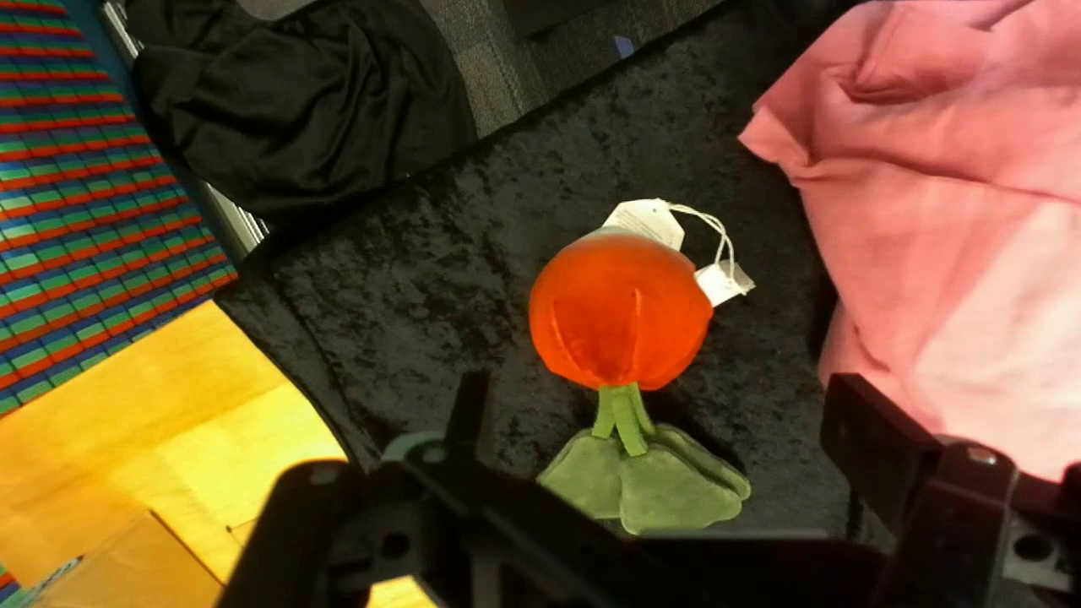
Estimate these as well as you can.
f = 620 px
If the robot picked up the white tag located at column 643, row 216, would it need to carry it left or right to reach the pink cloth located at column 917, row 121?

right

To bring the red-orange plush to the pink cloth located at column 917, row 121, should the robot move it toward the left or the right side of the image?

right

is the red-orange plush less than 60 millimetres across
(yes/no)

no

